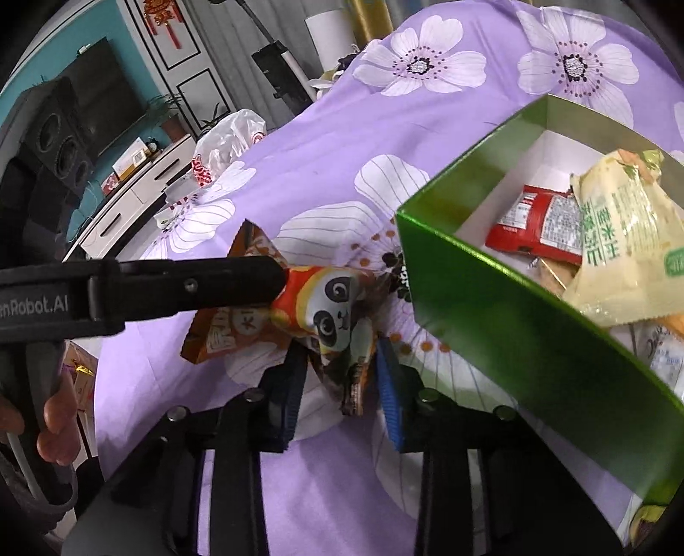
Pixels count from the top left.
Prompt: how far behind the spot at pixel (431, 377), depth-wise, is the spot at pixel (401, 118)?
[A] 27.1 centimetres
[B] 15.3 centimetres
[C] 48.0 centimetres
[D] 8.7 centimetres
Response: B

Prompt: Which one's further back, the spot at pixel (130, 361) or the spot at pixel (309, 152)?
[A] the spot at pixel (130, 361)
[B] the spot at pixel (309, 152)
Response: B

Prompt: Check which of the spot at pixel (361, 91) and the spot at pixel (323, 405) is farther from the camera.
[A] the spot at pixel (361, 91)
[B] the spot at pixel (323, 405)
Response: A

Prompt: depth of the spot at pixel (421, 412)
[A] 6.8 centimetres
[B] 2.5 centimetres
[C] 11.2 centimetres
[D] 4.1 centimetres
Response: A

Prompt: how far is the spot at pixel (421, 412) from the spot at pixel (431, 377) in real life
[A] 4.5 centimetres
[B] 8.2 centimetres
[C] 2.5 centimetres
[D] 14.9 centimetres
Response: A

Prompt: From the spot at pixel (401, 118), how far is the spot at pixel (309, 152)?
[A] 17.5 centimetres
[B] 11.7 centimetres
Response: B

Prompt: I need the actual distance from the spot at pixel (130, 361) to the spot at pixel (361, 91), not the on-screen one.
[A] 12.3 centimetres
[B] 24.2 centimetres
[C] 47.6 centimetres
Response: C

